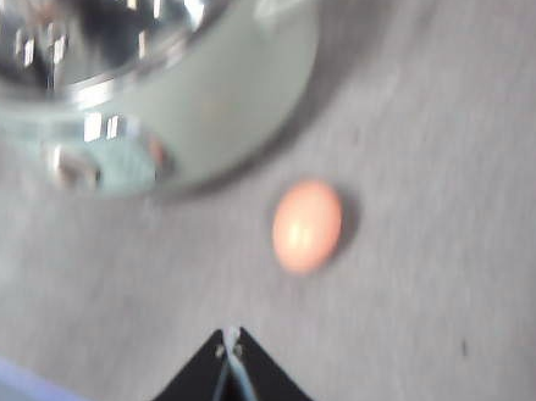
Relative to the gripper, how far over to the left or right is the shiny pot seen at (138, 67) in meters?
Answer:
left 0.050
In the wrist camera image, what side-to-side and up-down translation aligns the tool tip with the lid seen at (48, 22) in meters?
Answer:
left 0.148, then up 0.073
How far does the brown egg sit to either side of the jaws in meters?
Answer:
right 0.050
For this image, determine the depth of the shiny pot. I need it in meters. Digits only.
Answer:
0.304
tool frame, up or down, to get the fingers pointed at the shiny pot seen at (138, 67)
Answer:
up
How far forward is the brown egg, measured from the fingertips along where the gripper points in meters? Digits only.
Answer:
0.213
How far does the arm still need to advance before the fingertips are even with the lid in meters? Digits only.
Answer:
0.371
